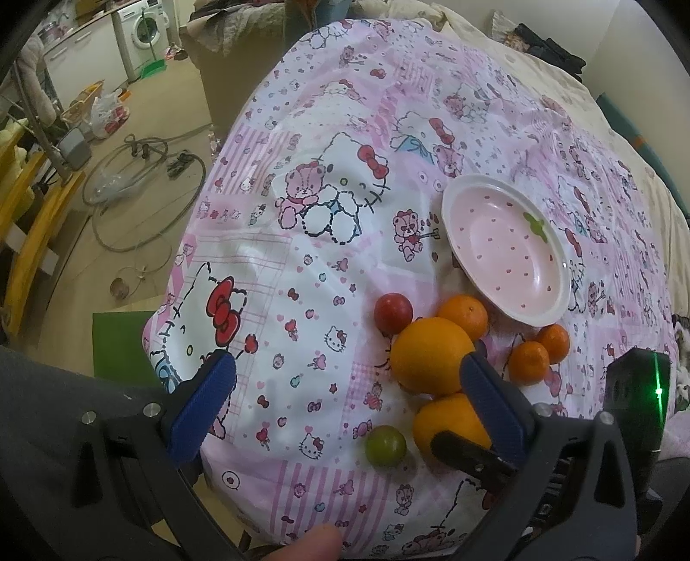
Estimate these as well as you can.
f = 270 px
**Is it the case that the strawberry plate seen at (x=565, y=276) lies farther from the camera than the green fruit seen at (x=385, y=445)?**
yes

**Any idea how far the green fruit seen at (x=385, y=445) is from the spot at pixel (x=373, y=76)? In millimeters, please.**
488 millimeters

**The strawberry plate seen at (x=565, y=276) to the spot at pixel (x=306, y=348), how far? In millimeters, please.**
314 millimeters

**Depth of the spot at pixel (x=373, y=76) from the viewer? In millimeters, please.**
349 millimeters

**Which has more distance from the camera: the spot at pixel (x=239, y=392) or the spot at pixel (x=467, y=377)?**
the spot at pixel (x=239, y=392)

